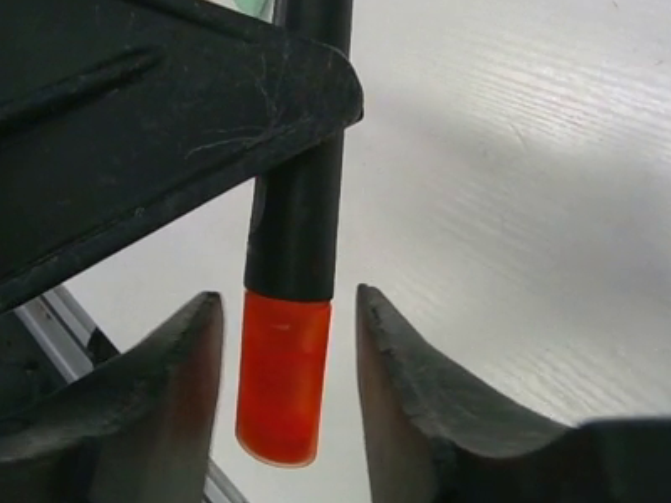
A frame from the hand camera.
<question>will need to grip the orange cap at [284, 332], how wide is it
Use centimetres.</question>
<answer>1.6 cm.</answer>
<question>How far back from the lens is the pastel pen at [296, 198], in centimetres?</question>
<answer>12.1 cm.</answer>
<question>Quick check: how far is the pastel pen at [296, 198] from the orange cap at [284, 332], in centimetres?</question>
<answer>2.5 cm.</answer>
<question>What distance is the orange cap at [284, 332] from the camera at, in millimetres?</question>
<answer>121 mm.</answer>
